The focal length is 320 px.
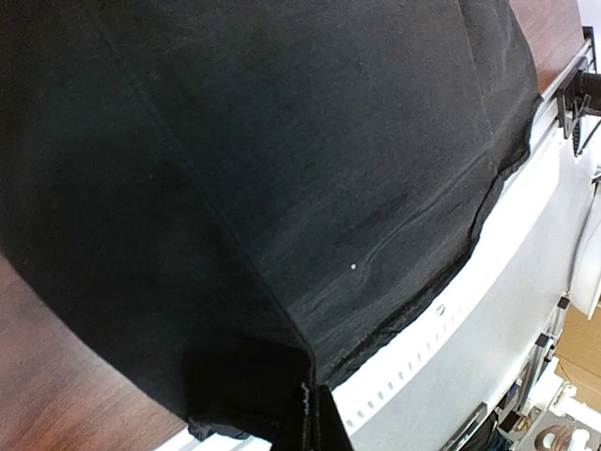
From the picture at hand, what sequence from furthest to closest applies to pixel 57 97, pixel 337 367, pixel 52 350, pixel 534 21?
pixel 534 21
pixel 337 367
pixel 52 350
pixel 57 97

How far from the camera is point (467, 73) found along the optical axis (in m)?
0.168

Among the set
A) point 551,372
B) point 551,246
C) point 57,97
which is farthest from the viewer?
point 551,372

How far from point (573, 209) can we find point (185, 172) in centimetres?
58.6

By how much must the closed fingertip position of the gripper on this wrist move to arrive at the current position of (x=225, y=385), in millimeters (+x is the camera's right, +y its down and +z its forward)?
(-40, 18, 41)

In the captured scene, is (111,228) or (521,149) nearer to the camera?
(111,228)

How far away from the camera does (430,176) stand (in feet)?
0.561

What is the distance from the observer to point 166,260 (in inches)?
4.41

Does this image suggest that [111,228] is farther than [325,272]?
No

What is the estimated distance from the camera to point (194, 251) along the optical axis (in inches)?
4.59

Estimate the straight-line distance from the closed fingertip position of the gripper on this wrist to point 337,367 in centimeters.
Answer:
8.9

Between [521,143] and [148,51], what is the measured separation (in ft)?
0.907

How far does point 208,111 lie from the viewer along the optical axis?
0.103 metres

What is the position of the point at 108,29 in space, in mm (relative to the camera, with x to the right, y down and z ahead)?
(-67, -68, 75)

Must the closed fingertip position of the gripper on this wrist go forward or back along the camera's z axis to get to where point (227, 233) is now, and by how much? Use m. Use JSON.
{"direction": "forward", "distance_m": 0.028}

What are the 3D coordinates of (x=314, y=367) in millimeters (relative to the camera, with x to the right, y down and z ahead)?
(3, 74, 166)

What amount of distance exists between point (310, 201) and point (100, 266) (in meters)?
0.089

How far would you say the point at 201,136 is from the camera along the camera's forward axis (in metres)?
0.105

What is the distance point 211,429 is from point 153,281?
0.094m

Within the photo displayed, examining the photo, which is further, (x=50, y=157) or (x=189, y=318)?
(x=189, y=318)

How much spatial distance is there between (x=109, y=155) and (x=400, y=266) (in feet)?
0.503

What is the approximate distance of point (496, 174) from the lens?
211 millimetres

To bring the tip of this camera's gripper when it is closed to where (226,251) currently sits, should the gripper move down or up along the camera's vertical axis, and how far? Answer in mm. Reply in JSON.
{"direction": "up", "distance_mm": 46}

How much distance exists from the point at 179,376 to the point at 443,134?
0.628 feet

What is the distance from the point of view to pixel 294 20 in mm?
108

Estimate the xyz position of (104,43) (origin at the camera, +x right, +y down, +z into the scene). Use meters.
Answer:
(-0.068, -0.063, 0.076)

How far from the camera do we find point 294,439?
6.3 cm
